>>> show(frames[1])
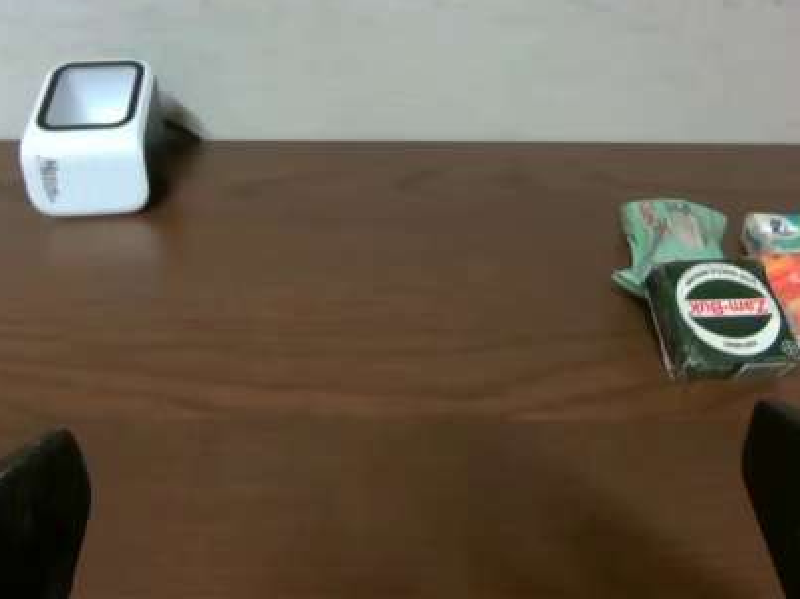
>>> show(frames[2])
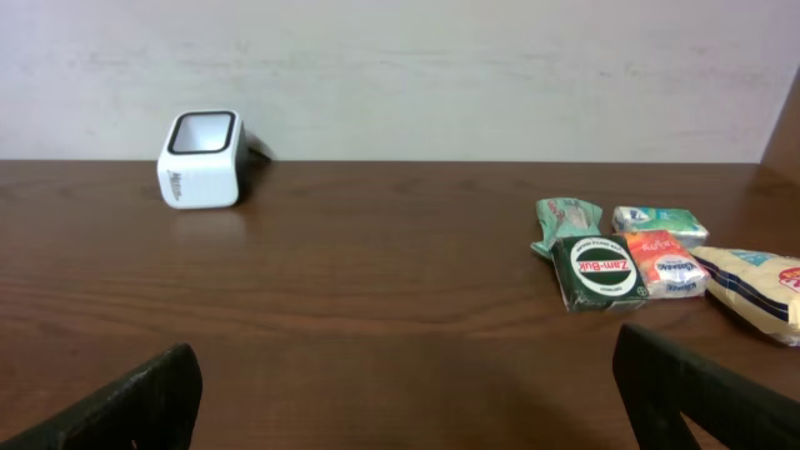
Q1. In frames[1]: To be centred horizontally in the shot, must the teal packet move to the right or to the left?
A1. Left

